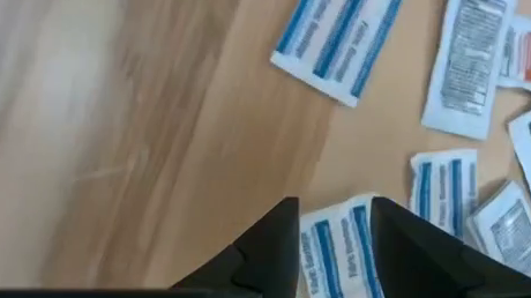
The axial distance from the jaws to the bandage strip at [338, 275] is 2 cm.
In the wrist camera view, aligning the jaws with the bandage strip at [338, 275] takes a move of 0 cm to the right and 4 cm down.
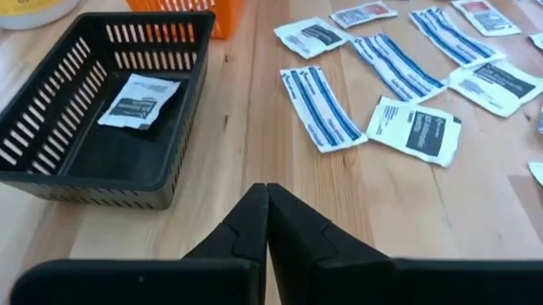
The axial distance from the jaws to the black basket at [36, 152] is 9 cm.
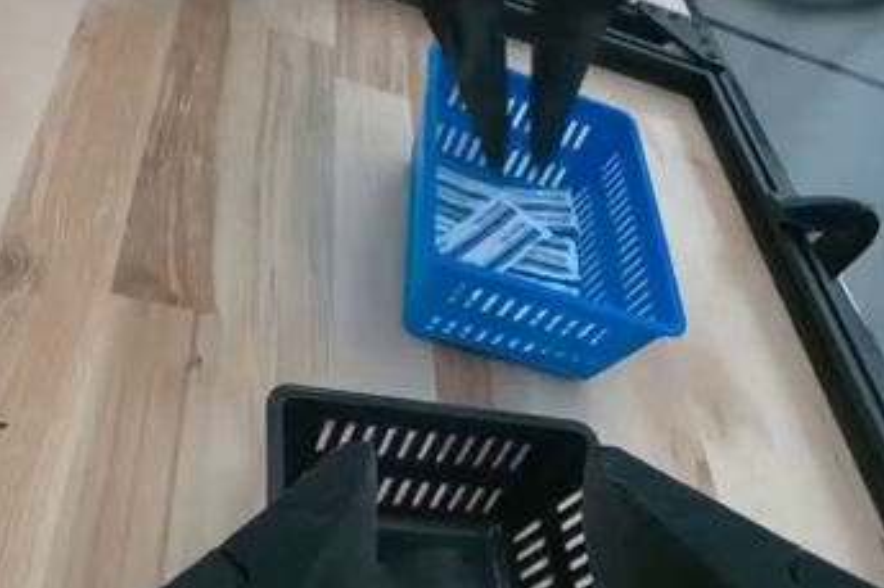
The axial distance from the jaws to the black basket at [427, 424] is 14 cm.
